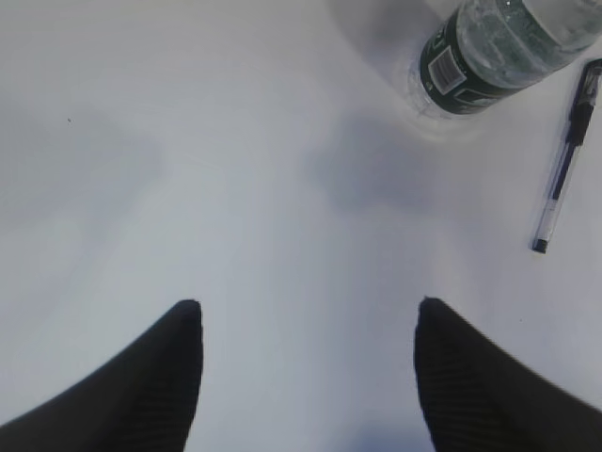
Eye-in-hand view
Q1. How far off is the spot at pixel (498,196) from whoever took this picture? Measure in m. Leave out the unit.
A1. 0.329

Q2. Is distance camera to the spot at pixel (508,248) smaller than 0.6 metres?
A2. Yes

Q3. Work out which of the spot at pixel (533,33) and the spot at pixel (551,163) is closer to the camera.
A3. spot at pixel (533,33)

Q4. Which has the lower depth value, the spot at pixel (429,55) or the spot at pixel (502,377)?
A4. spot at pixel (502,377)

Q5. Let me know the depth of the spot at pixel (514,139). Measure in m. Leave out the unit.
A5. 0.333

Q6. The spot at pixel (508,248) to the spot at pixel (533,33), how far? Measure in m. Leave out the unit.
A6. 0.167

Q7. Say how far the spot at pixel (429,55) is from the spot at pixel (498,196). Measure in m. Leave out the unit.
A7. 0.115

